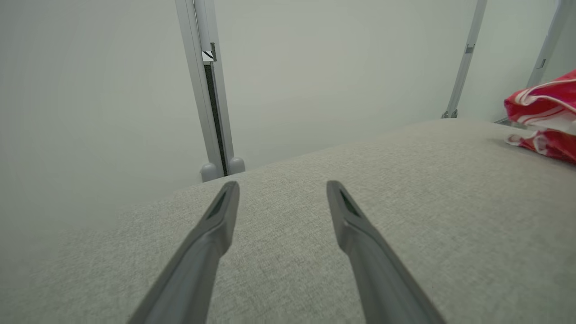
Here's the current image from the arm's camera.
**Question:** Is the upright post at (205, 89) nearer than 70 cm to the camera or not? Write 1 for yes and 0 for no.
**Answer:** 1

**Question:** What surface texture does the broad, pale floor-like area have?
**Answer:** fine, speckled texture

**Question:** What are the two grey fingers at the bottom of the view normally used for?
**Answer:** gripping objects

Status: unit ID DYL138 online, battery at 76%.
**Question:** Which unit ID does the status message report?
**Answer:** The reported unit ID is DYL138.

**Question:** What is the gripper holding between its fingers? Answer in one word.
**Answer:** nothing

